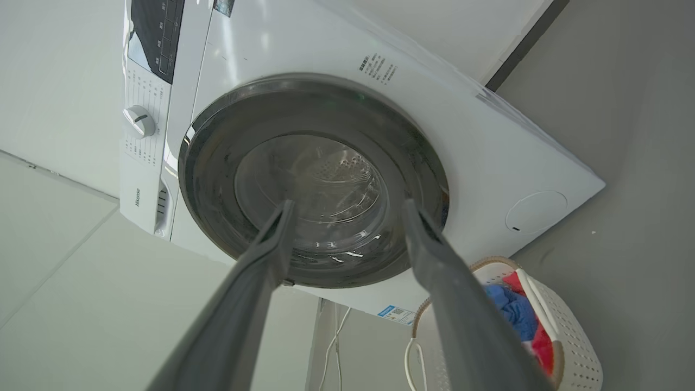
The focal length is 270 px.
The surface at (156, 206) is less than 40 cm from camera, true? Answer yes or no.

no

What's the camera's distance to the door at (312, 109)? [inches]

It's 14.9 in away.

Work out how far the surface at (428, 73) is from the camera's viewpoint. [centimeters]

Close to 37.3 cm.

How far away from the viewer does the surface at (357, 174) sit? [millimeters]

It's roughly 539 mm from the lens.

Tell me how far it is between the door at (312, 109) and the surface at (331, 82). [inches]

About 1.8 in.

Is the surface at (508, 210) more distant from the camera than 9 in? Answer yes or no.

yes

